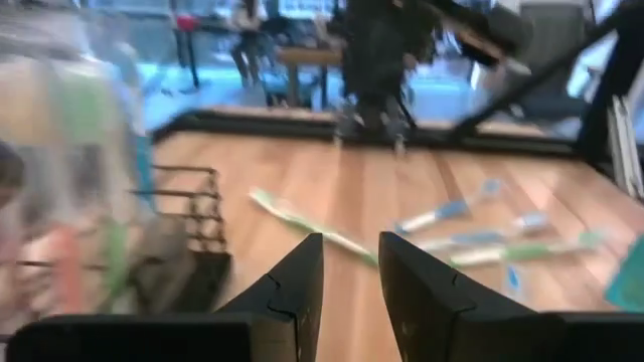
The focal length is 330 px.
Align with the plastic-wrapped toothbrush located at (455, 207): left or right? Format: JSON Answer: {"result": "right"}
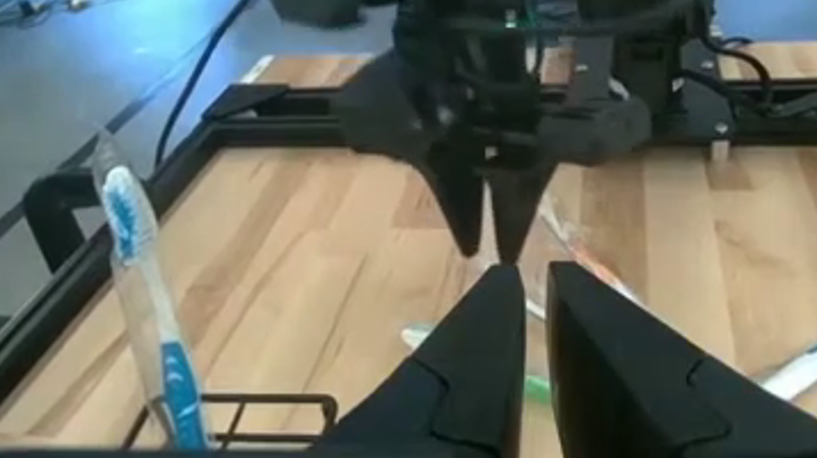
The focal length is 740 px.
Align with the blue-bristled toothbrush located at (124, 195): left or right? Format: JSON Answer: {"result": "left"}
